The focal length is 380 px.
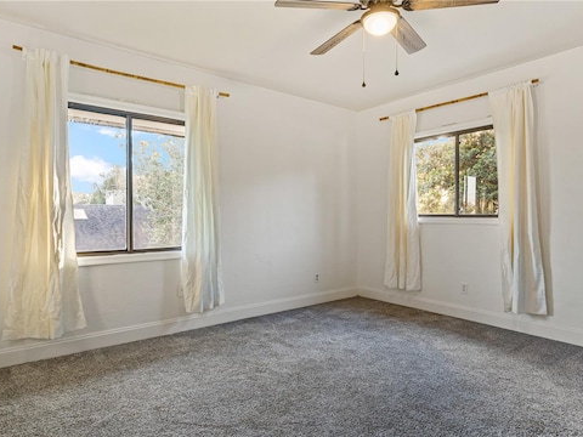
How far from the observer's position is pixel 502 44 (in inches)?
133

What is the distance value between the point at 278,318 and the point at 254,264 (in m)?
0.70

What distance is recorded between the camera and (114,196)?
3.63 meters

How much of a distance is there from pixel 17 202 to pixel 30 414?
1.59 m

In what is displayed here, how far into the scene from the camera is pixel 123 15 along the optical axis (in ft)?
9.67

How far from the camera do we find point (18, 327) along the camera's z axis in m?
2.97

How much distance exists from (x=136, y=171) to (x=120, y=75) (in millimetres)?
907

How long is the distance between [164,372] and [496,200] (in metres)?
3.73

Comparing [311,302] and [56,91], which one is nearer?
[56,91]

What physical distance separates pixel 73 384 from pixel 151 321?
1.08 m

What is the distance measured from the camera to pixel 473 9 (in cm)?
278

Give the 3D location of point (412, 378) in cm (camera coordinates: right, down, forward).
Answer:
(89, 118, 278)

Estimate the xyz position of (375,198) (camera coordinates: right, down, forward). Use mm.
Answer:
(1198, -283, 5340)

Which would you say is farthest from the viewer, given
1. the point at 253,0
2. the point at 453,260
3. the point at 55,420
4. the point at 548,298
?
the point at 453,260

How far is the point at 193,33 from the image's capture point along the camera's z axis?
322 centimetres

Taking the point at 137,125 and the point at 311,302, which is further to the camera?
the point at 311,302

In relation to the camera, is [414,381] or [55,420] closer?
[55,420]

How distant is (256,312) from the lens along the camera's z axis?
4.51 meters

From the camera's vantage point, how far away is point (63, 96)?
10.4 feet

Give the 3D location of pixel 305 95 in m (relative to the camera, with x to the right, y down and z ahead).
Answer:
(0.18, -1.60, 4.89)

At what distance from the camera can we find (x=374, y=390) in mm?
2590

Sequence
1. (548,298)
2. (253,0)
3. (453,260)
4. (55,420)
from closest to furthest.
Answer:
1. (55,420)
2. (253,0)
3. (548,298)
4. (453,260)

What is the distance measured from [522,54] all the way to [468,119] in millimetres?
852
